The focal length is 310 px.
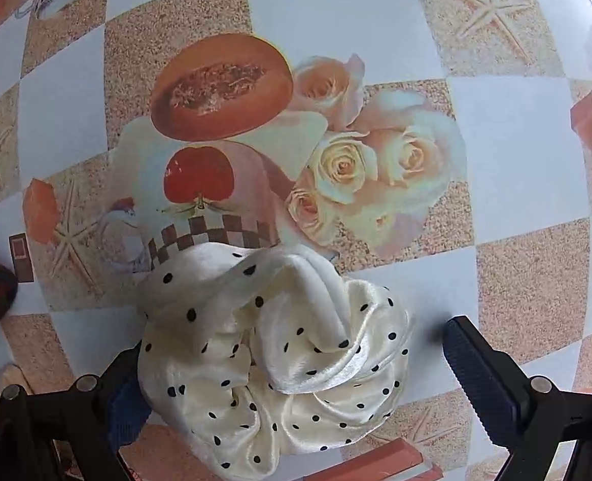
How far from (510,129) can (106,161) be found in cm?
15.9

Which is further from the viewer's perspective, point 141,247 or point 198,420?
point 141,247

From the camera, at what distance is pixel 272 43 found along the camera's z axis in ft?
0.313

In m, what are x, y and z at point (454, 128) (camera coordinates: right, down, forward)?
(0.056, -0.040, 0.096)

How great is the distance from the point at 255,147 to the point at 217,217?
1.08 inches

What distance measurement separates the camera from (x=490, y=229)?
3.98 inches

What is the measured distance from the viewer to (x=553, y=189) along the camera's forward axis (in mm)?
95

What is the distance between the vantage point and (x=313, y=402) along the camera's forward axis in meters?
0.093

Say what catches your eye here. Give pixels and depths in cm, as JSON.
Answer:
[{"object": "dotted cream scrunchie", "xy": [275, 353], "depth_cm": 7.5}]

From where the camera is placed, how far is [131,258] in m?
0.112

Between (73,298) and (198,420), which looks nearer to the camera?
(198,420)

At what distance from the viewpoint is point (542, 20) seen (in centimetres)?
8.1

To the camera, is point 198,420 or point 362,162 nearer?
point 198,420

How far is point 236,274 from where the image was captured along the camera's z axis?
7.5 centimetres

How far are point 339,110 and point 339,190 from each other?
27 millimetres

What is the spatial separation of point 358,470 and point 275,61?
184mm

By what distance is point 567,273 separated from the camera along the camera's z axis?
0.329 feet

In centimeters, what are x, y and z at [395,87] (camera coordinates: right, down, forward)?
(3.4, -5.3, 9.5)
